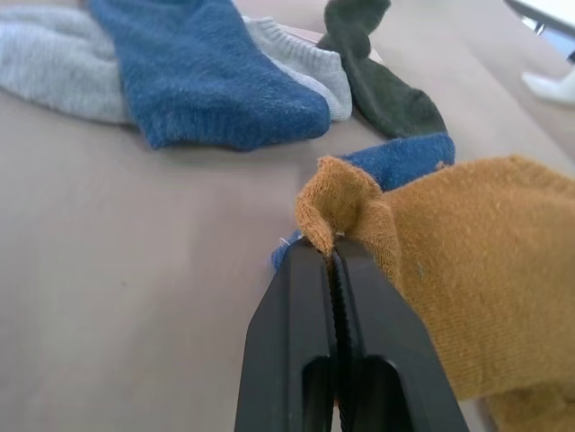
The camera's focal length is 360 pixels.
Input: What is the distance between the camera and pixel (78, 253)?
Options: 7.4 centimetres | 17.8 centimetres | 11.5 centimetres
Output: 11.5 centimetres
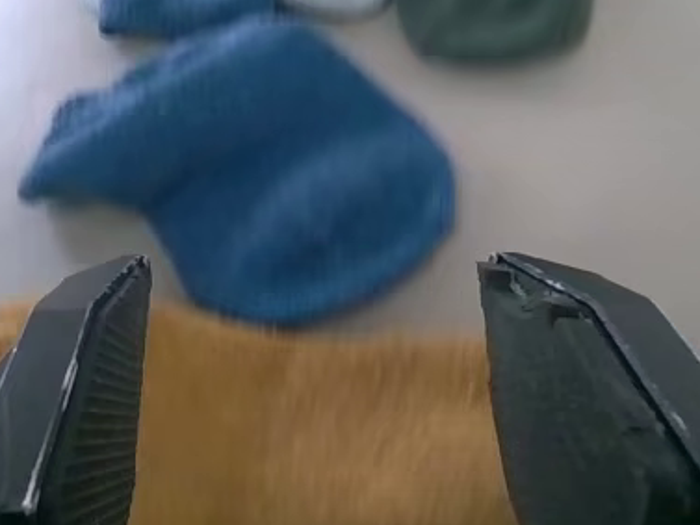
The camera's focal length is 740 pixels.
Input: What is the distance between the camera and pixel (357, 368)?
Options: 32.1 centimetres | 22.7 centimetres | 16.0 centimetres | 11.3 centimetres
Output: 16.0 centimetres
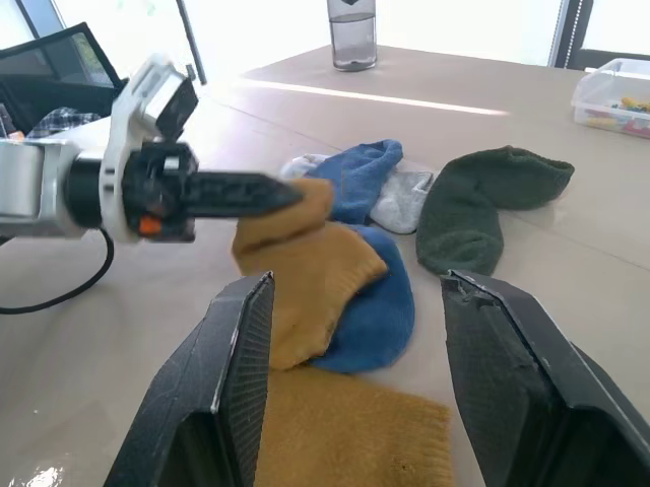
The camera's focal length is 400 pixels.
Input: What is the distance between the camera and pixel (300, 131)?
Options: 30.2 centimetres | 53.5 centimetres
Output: 53.5 centimetres
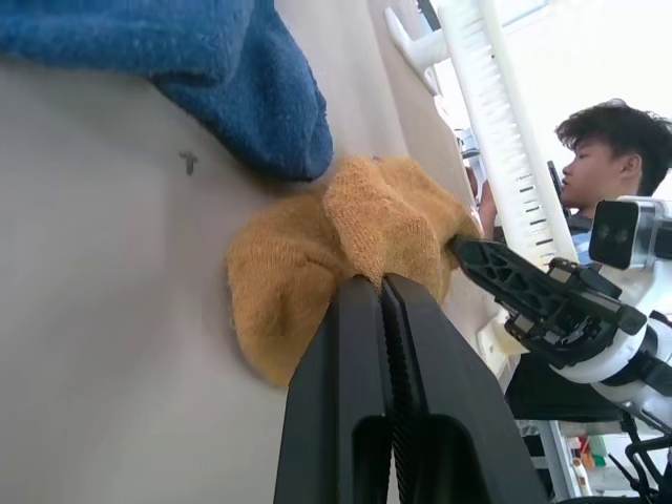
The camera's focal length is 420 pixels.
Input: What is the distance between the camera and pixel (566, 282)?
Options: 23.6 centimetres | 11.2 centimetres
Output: 23.6 centimetres
